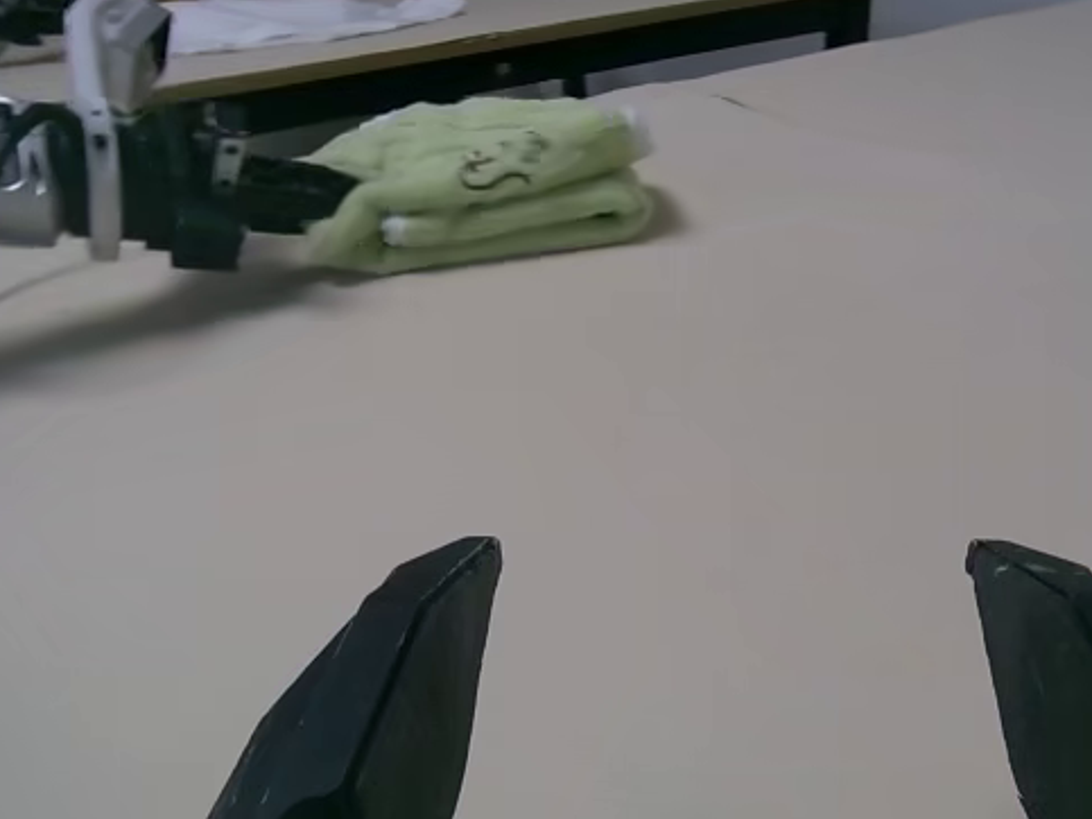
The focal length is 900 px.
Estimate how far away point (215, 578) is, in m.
0.24
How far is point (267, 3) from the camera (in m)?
1.12
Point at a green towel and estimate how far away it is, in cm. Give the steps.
Location: (475, 179)
Edges: (348, 196), (633, 158)
Span in the image = √((633 - 348)² + (196 - 158)²) = 288 px
Actual span ≈ 13.7 cm
Depth = focal length × actual span / span in the image = 900 × 13.7 / 288 = 42.8 cm
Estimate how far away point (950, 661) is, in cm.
20.5
